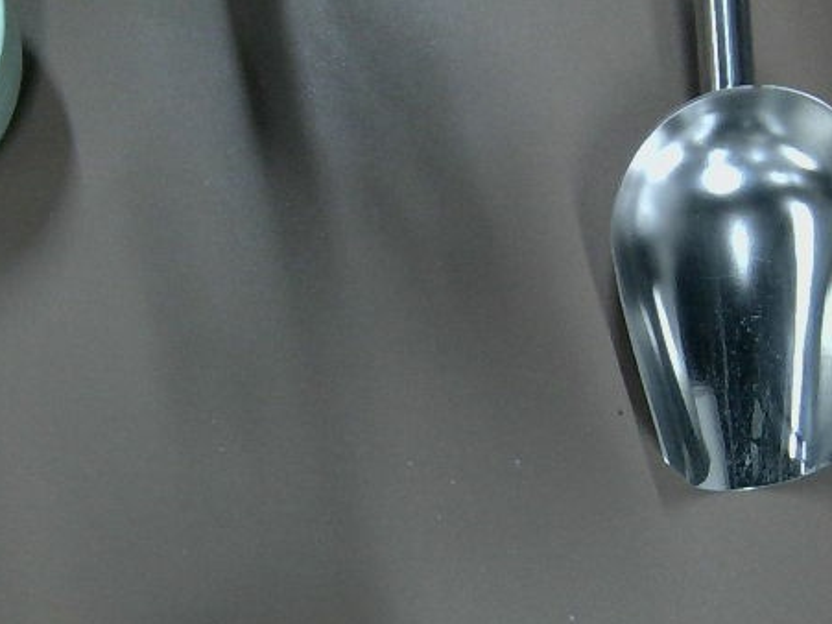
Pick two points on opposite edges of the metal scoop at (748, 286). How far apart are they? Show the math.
Actual span ≈ 16.6 cm
Edge pixels: (748, 30), (748, 486)
Apparent span = 486 - 30 = 456 px
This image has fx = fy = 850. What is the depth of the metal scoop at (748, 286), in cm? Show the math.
Depth = focal length * actual span / apparent span = 850 * 16.6 / 456 = 30.9 cm
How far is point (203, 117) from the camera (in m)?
0.365
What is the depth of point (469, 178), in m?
0.354
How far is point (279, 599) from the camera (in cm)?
34.4
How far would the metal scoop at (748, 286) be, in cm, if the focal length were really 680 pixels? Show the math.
Depth = focal length * actual span / apparent span = 680 * 16.6 / 456 = 24.8 cm
